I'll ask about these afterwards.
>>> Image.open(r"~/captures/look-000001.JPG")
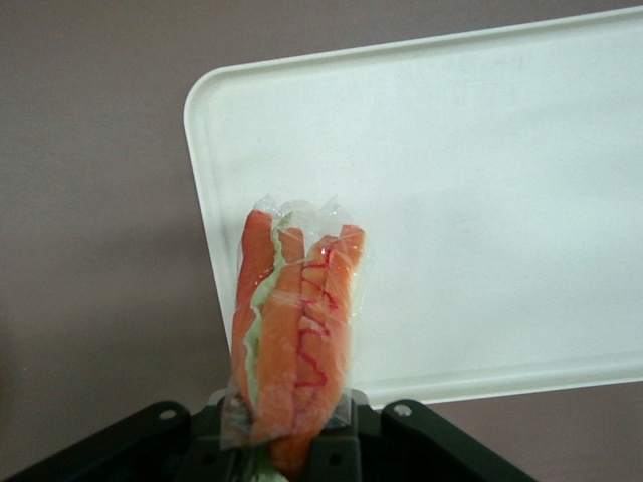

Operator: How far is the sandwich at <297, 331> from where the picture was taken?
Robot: 119 millimeters
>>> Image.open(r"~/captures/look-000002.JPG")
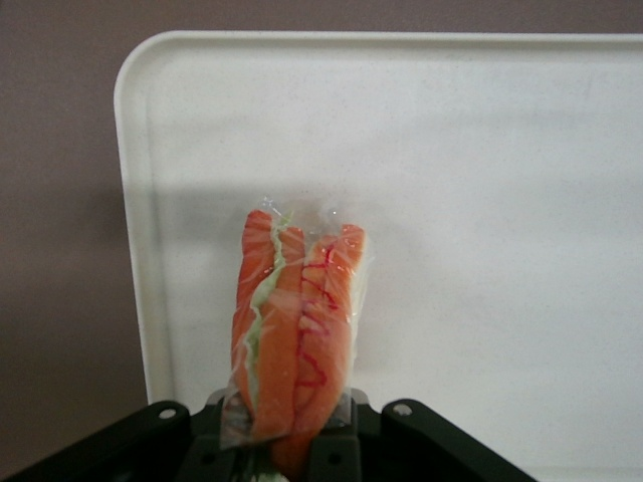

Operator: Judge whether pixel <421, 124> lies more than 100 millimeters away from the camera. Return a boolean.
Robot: True
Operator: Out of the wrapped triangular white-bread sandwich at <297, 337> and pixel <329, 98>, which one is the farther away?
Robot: Pixel <329, 98>
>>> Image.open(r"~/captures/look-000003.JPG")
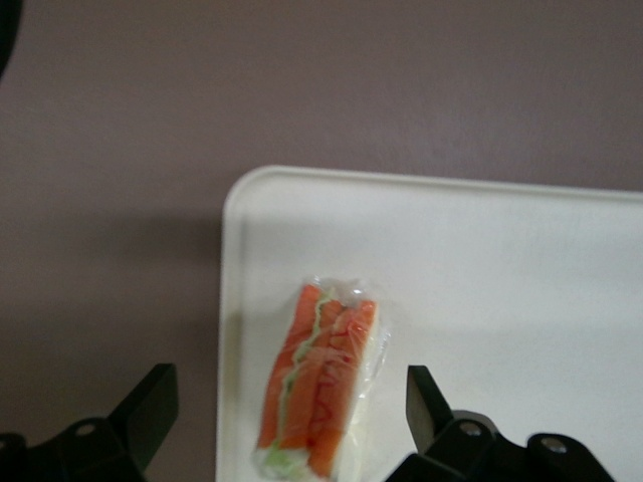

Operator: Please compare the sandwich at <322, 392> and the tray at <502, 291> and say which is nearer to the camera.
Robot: The sandwich
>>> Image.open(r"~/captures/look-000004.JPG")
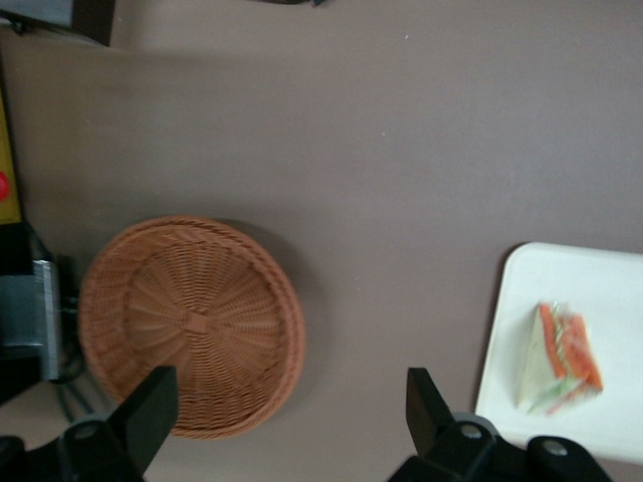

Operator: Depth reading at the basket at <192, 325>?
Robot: 520 millimeters
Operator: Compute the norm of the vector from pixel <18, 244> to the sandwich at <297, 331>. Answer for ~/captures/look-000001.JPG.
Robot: 295 millimeters
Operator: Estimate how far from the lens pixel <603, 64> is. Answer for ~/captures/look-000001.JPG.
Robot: 265 millimeters
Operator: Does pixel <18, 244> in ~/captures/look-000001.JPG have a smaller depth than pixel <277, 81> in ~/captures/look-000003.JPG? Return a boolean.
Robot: False
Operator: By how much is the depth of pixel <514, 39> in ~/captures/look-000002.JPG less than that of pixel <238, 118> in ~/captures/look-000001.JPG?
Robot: 88 millimeters
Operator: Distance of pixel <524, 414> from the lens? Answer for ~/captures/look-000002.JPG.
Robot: 236 millimeters
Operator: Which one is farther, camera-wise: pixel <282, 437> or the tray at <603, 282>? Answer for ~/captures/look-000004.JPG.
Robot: Pixel <282, 437>
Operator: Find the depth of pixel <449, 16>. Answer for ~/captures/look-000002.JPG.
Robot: 187 millimeters
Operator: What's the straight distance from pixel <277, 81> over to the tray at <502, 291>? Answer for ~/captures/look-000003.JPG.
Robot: 205 millimeters
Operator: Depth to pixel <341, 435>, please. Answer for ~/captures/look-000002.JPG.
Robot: 96 millimeters
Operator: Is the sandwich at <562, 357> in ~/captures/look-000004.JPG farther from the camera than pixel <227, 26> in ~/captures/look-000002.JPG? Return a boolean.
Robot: True
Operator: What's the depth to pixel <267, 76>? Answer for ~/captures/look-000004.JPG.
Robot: 474 millimeters
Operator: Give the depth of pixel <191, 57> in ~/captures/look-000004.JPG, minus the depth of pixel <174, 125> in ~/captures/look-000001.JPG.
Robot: 199 millimeters
